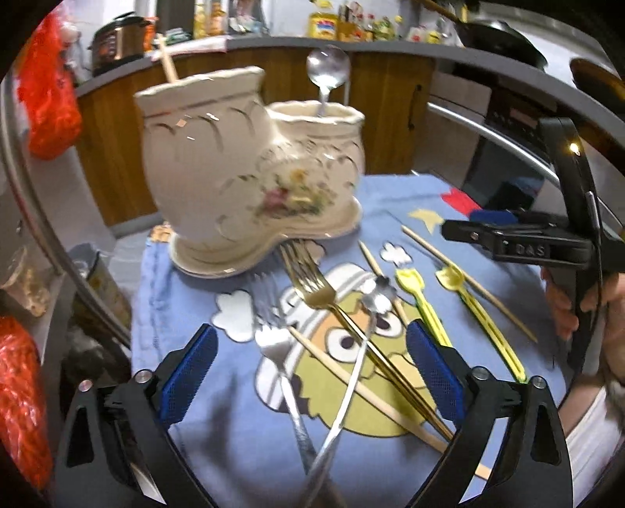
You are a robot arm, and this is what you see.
the depth at the point at <340, 268>? Answer in metres.
=> About 0.208 meters
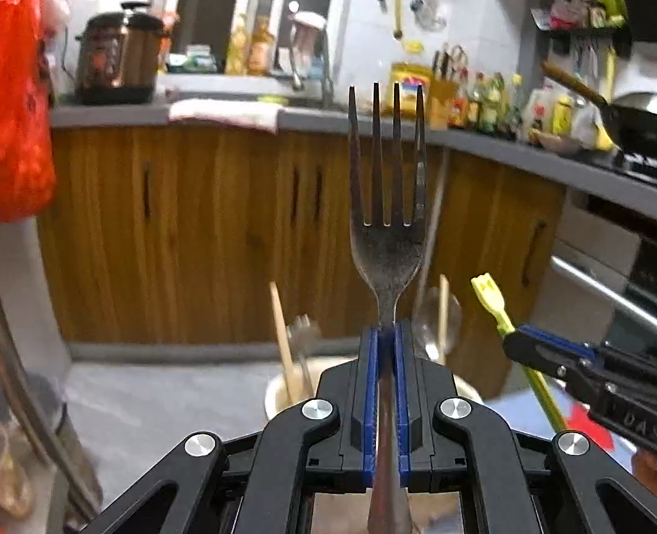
the depth at the point at <454, 487>? Answer in metres.
=> About 0.067 meters
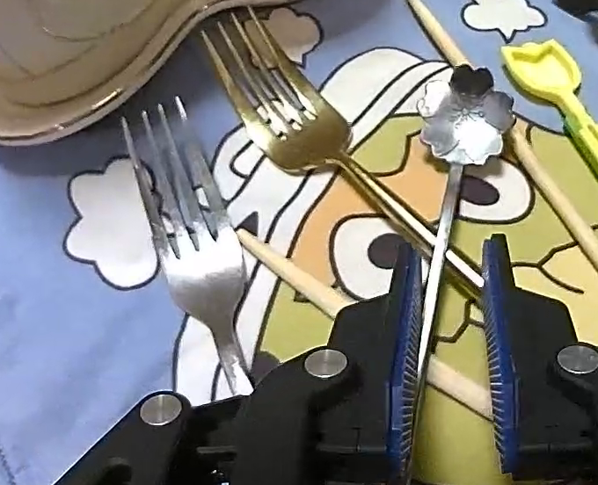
the depth at the point at <588, 137>? Answer in metres.
=> About 0.141 meters
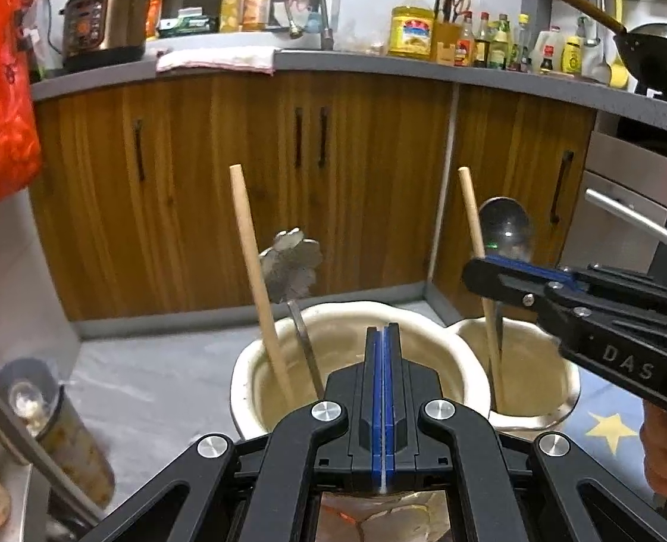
the depth at the point at <383, 226>? Answer in metres.
=> About 1.051 meters
